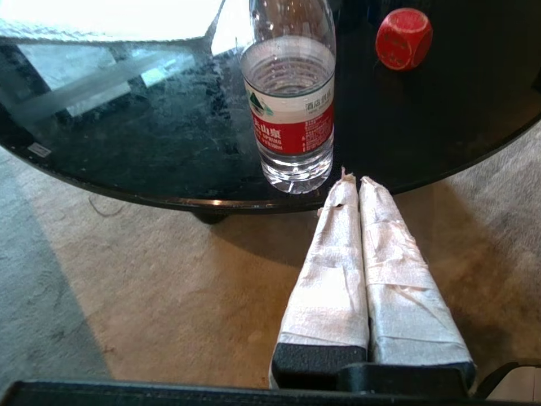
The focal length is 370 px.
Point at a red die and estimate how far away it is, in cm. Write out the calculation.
Pixel: (403, 43)
Opposite edges: (380, 27), (427, 51)
Span in pixels = sqrt((427 - 380)^2 + (51 - 27)^2) = 53 px
Physical span ≈ 6.2 cm
Distance from the camera = focal length * physical span / span in pixels = 370 * 6.2 / 53 = 43.3 cm
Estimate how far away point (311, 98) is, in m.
0.241
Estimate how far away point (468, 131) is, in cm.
38.5
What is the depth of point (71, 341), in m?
0.697
